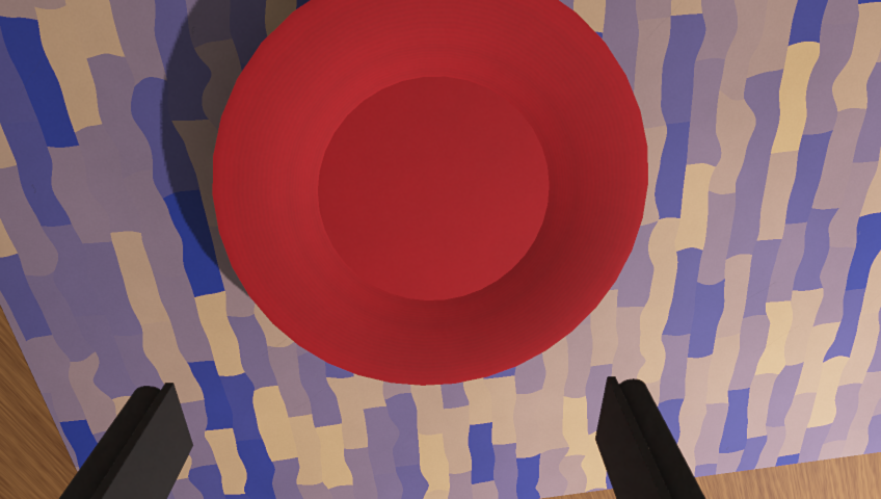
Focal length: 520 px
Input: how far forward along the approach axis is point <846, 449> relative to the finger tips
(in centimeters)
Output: 11.1 cm
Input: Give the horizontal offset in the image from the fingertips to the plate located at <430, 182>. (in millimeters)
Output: 10 mm right
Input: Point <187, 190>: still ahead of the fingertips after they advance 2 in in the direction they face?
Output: yes
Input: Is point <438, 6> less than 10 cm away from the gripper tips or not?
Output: no
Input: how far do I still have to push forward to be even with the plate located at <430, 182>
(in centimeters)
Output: 10.4 cm
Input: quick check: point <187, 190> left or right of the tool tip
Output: left
